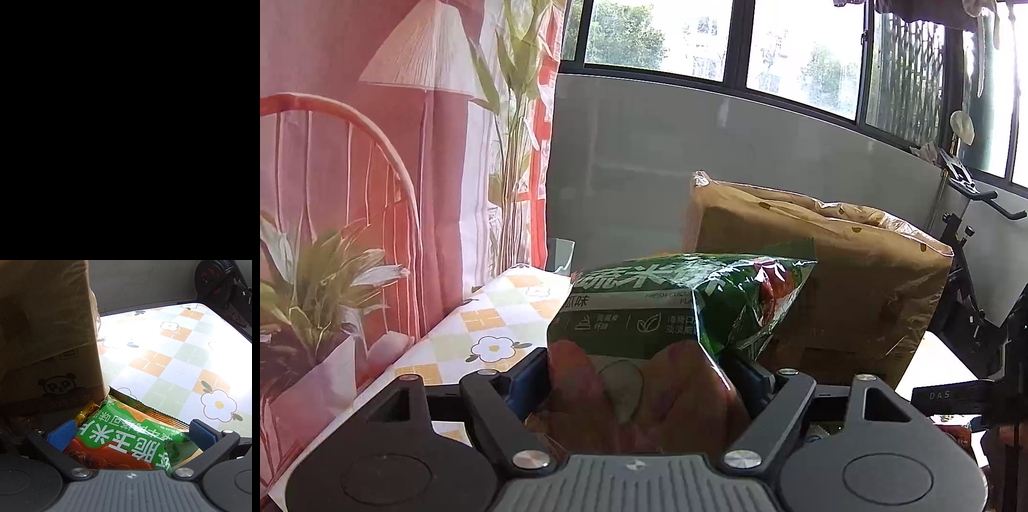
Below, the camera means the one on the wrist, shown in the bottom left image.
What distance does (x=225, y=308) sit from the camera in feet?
4.297

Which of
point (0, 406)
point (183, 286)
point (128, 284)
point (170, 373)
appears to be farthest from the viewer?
point (183, 286)

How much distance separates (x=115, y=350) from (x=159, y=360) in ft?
0.267

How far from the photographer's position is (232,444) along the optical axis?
2.86 inches

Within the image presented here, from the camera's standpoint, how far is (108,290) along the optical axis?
53.25 inches

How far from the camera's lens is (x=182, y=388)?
0.253 metres

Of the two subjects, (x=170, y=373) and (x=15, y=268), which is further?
(x=170, y=373)

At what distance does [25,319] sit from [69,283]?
0.050 metres

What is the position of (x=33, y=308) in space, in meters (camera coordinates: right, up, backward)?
(-0.080, 0.065, -0.126)

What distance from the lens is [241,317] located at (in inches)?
48.17

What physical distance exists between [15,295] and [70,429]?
0.116 meters

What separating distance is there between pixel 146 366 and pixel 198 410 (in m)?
0.110

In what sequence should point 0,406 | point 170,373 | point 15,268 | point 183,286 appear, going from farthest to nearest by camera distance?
point 183,286 > point 170,373 > point 0,406 > point 15,268

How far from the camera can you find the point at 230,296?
3.746 ft

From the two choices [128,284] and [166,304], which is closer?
[128,284]

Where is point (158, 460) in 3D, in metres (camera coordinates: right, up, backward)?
(0.019, -0.046, -0.101)

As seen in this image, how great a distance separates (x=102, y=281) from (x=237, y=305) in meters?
1.116

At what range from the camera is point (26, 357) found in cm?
15.6

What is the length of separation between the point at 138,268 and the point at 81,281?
4.869ft

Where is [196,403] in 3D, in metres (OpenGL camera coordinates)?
(0.097, -0.025, -0.233)

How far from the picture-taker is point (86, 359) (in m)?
0.184

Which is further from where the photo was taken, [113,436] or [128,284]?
[128,284]

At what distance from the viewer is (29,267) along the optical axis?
0.098m
